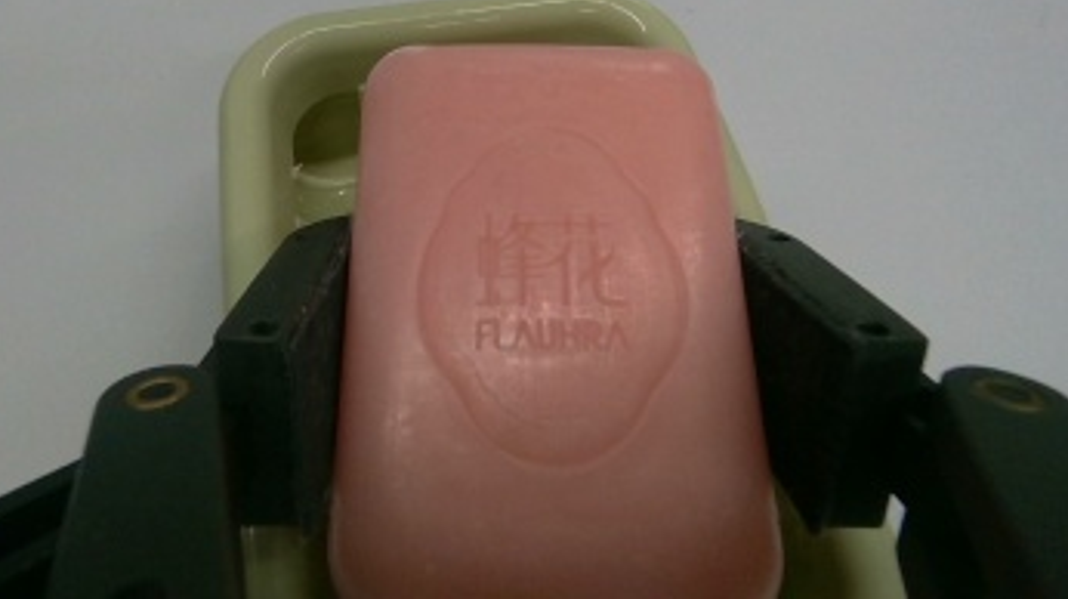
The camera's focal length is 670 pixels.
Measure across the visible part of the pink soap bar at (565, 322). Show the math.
Real span ≈ 4.9 cm
Edges: (347, 322), (745, 322)
Span in pixels = 745 - 347 = 398 px
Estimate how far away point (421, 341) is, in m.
0.078
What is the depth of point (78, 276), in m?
0.131
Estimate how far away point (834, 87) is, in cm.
15.7
